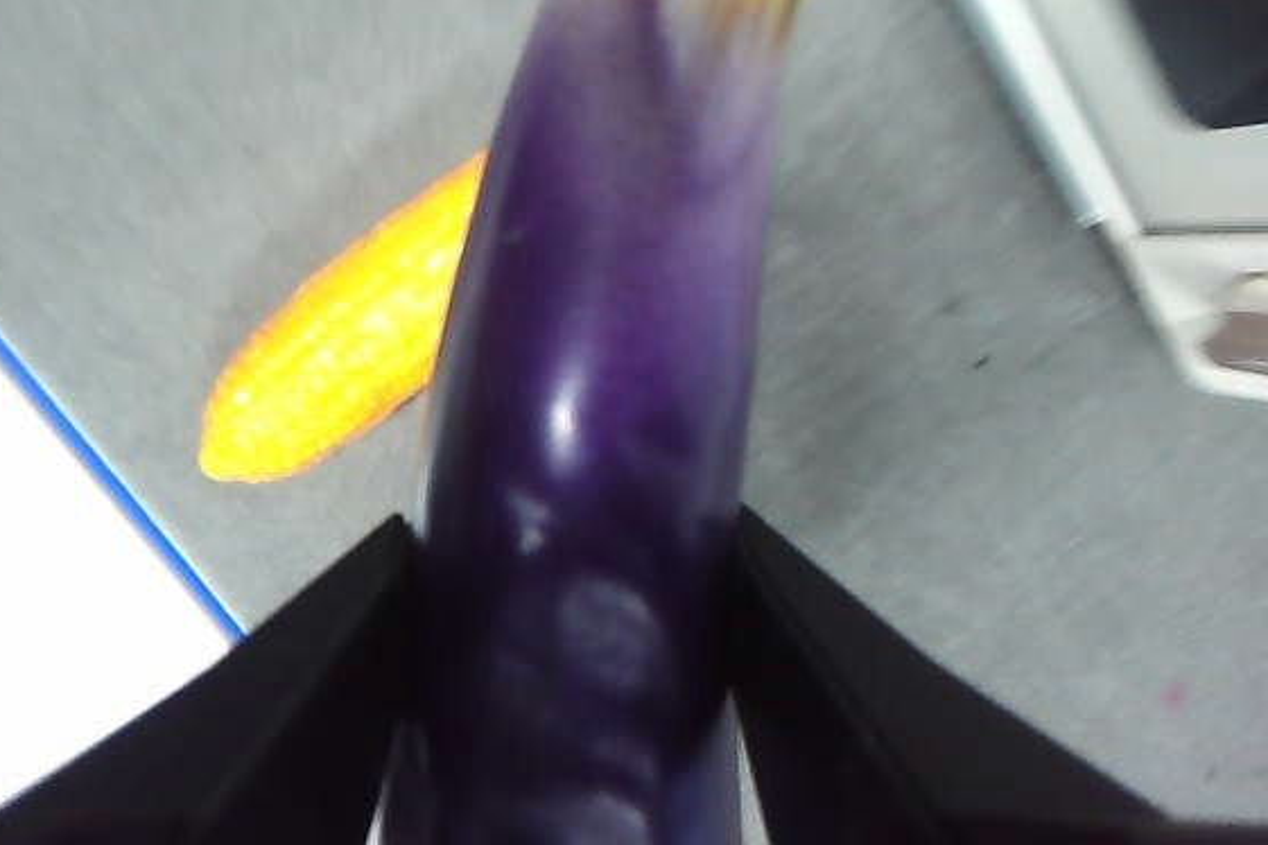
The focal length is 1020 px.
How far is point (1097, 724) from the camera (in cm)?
39.0
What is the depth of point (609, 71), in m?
0.097
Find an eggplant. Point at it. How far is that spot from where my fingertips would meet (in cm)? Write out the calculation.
Where the fingertips would meet: pixel (570, 544), depth ≈ 12.3 cm
Eggplant: pixel (615, 437), depth ≈ 9.2 cm
Ahead = object depth − fingertip depth = 9.2 − 12.3 = -3.1 cm
Right of the fingertips ≈ 0.4 cm
Down from the fingertips ≈ -1.7 cm
Straight-line distance = √(ahead² + right² + down²) = √((-3.1)² + 0.4² + (-1.7)²) = 3.6 cm
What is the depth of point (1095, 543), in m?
0.386
